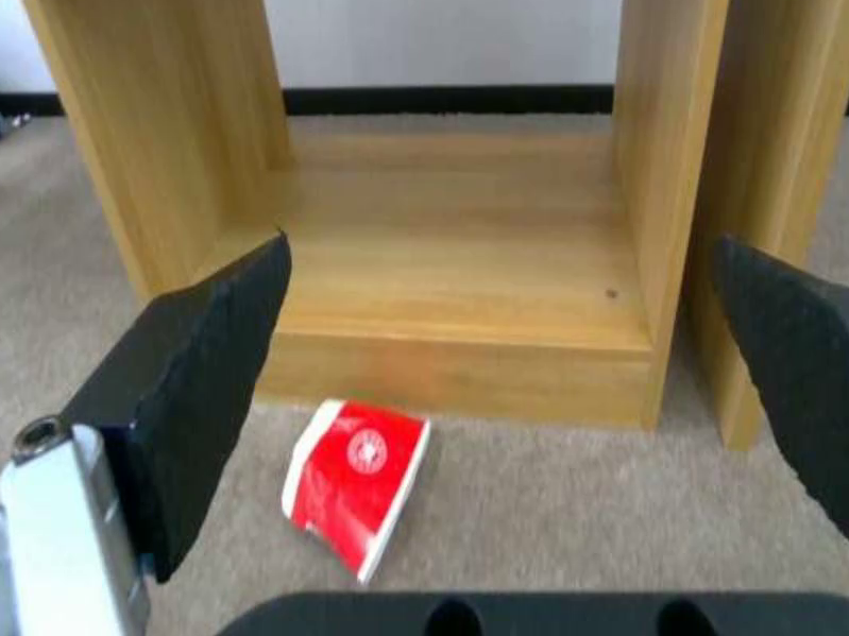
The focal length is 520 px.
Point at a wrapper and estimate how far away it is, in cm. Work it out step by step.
Pixel: (357, 479)
Opposite edges: (291, 459), (404, 506)
Span in the image = sqrt((404 - 291)**2 + (506 - 459)**2) = 122 px
Real span ~ 11.7 cm
Distance from the camera = focal length * real span / span in the image = 520 * 11.7 / 122 = 49.9 cm
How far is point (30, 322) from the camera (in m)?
0.78
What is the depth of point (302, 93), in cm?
119.3
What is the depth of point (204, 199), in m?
0.67
